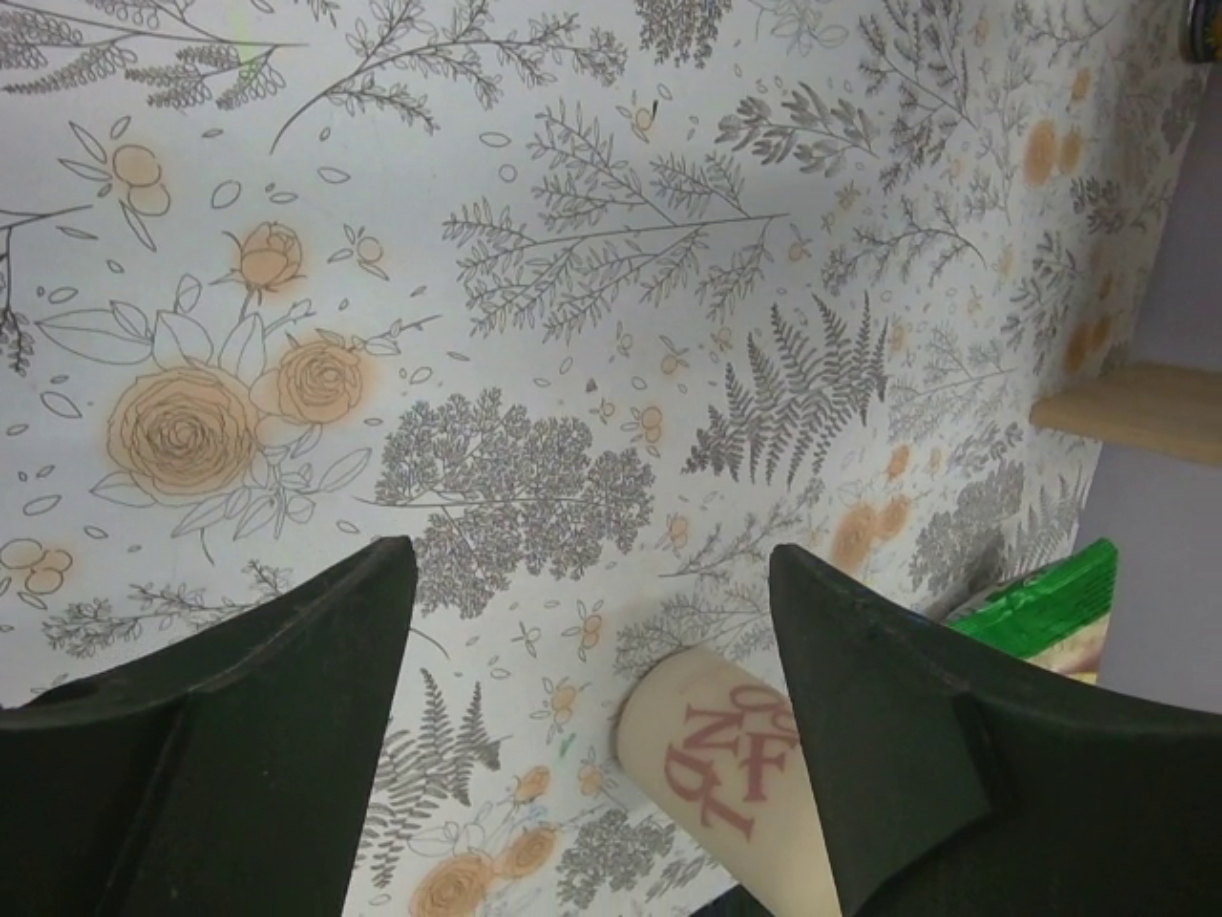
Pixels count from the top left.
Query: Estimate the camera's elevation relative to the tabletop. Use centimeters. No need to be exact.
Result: about 23 cm
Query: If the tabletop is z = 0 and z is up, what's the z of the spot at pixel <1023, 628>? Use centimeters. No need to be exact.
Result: about 6 cm
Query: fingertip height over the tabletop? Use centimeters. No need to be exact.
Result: about 13 cm
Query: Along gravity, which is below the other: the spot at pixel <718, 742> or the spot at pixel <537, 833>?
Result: the spot at pixel <537, 833>
